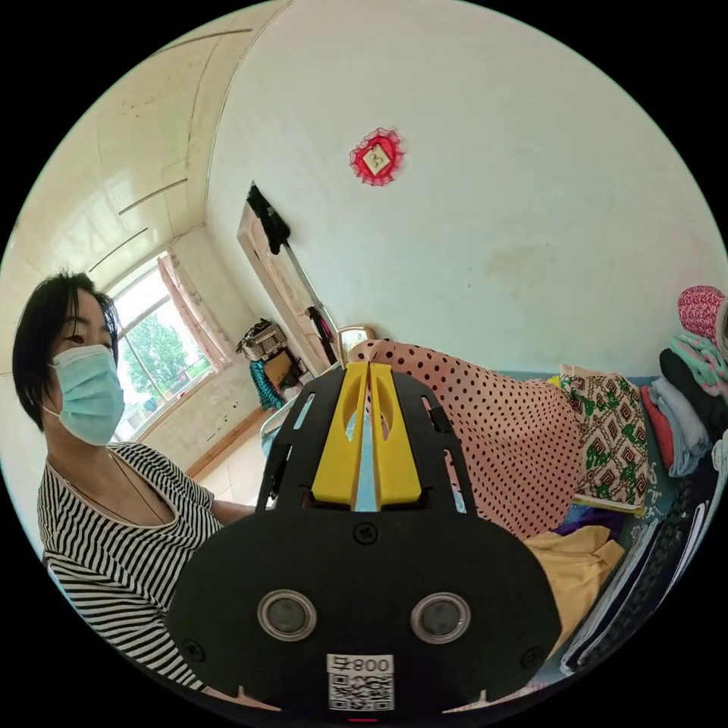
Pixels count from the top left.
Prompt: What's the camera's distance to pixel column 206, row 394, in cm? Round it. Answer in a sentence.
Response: The distance from the camera to pixel column 206, row 394 is 259 centimeters.

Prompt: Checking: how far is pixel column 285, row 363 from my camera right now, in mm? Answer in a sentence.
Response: The estimated depth of pixel column 285, row 363 from the camera is 2550 millimeters.

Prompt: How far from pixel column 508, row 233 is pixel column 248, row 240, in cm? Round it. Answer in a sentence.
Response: Taking depth into account, pixel column 248, row 240 and pixel column 508, row 233 are 234 centimeters apart.

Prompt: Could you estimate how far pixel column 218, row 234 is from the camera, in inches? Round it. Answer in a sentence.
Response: The distance from the camera to pixel column 218, row 234 is 79 inches.

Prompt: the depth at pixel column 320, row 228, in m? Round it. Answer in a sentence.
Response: Seen from the camera, pixel column 320, row 228 lies at a depth of 1.02 meters.

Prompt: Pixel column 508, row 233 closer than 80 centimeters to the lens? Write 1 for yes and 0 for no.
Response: 1

